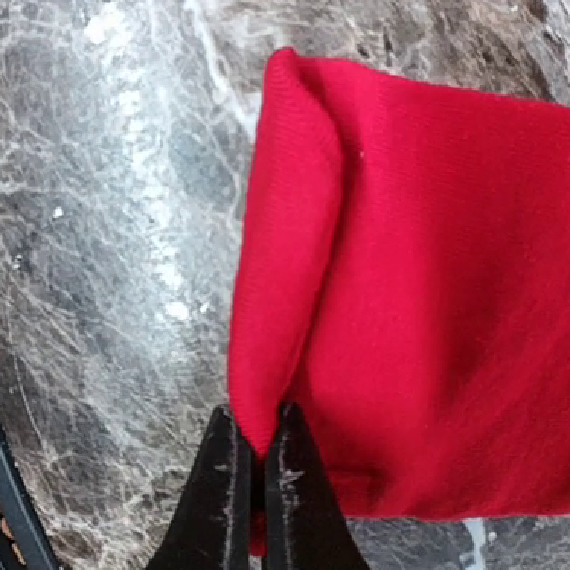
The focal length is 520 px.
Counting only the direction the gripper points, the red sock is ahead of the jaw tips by 0.013 m.
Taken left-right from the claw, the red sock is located 0.039 m to the right.
